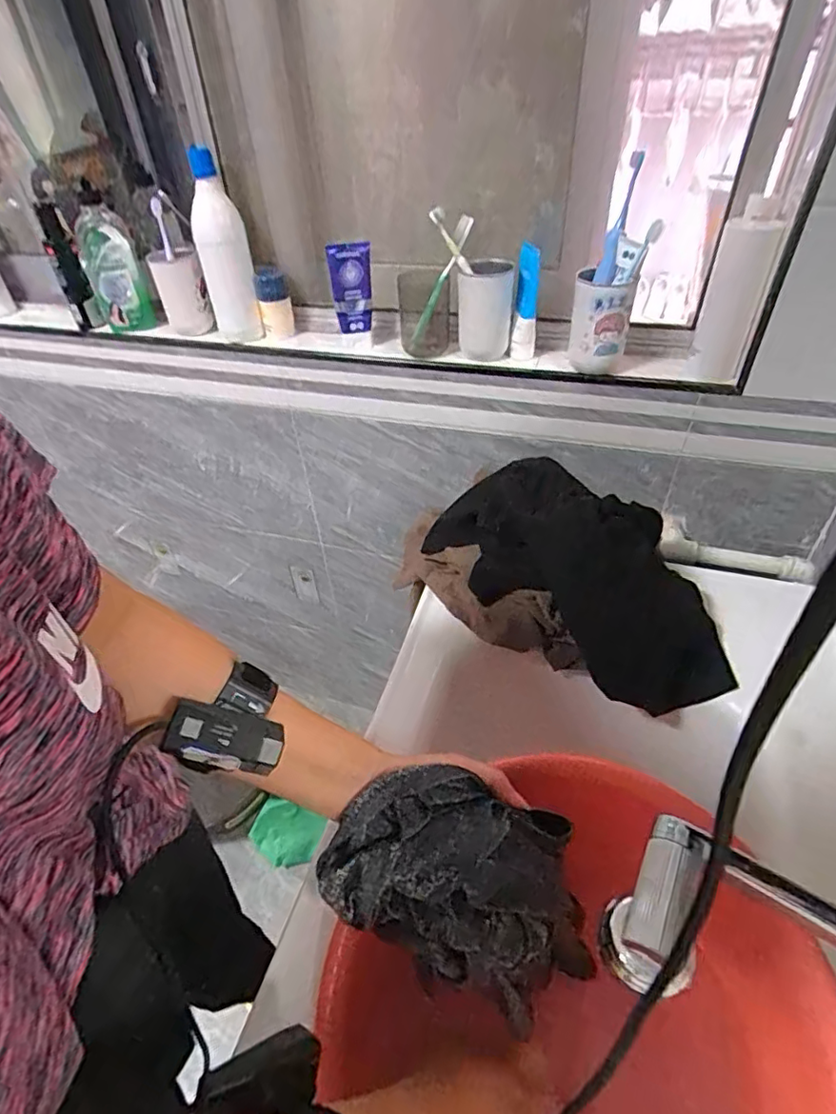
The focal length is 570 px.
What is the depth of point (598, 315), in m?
0.758
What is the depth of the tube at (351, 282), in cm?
85.5
